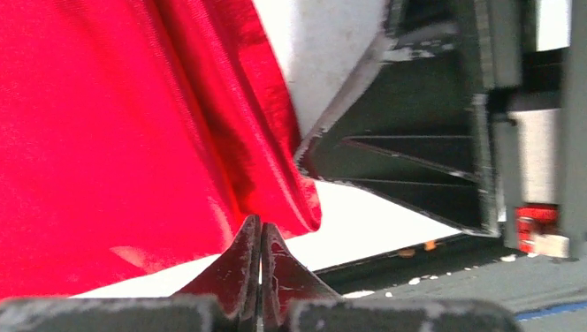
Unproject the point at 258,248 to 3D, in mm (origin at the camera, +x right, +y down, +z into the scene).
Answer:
(-10, 24, 111)

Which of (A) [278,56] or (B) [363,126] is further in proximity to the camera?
(A) [278,56]

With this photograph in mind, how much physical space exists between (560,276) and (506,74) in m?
0.213

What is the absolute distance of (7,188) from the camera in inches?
6.69

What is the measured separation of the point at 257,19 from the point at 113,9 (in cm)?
5.1

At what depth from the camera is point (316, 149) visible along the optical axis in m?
0.146

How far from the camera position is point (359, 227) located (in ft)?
0.667

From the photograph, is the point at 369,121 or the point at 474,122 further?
the point at 369,121

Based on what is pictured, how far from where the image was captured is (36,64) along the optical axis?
14.1 cm

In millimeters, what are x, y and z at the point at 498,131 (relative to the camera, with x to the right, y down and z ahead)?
(42, -7, 82)

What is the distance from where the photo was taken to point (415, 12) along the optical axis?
8.7cm

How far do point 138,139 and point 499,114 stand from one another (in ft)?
0.449

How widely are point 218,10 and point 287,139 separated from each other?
2.26 inches

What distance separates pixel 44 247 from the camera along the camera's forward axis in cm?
19.2

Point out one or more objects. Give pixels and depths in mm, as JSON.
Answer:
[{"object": "napkin", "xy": [49, 122], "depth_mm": 154}]

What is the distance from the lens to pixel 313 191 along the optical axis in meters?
0.183

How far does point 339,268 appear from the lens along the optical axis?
22.4 cm

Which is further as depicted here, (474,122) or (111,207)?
(111,207)
